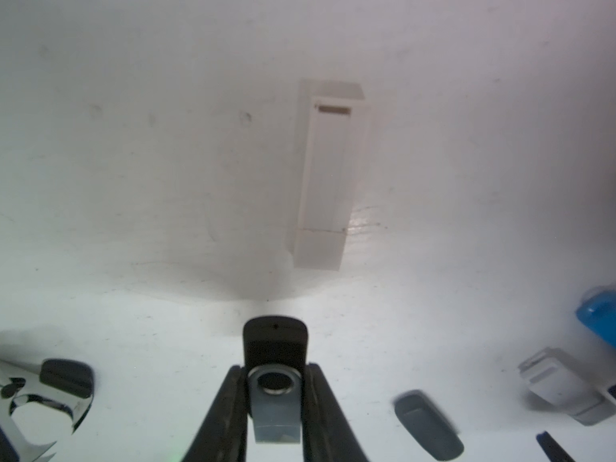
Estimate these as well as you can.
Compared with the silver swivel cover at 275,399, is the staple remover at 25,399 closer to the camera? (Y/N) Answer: N
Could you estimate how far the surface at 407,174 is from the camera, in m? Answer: 0.094 m
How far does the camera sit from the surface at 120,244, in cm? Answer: 9.7 cm
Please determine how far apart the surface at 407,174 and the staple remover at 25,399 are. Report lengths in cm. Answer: 19.0 cm
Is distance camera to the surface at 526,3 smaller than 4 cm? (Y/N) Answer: N
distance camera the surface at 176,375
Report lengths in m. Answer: 0.134 m
